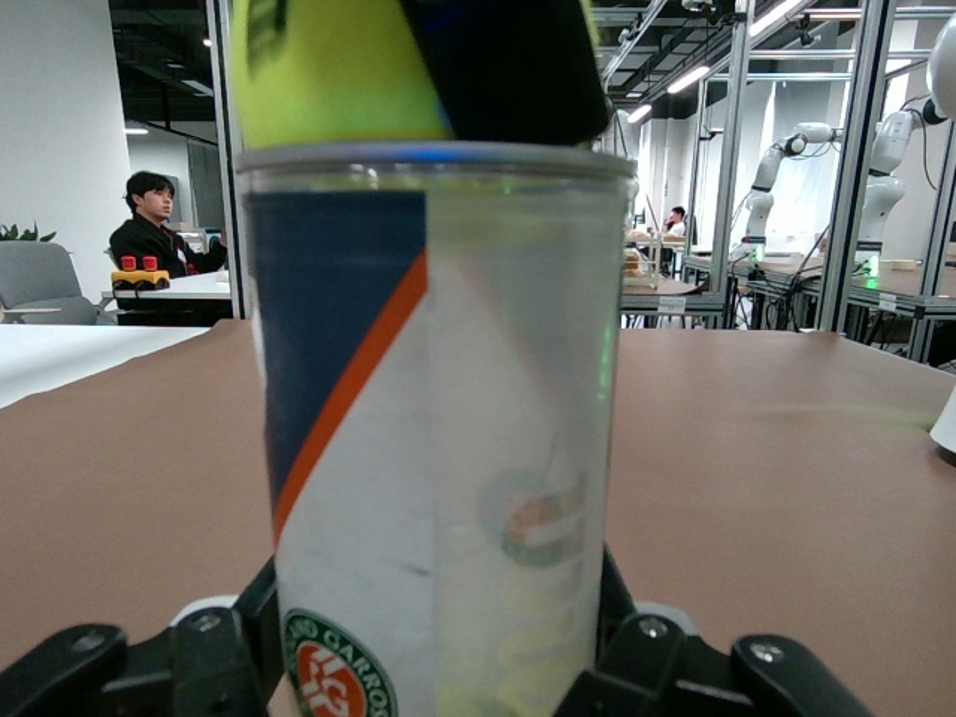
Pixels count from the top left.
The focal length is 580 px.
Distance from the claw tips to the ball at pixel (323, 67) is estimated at 0.134 metres.
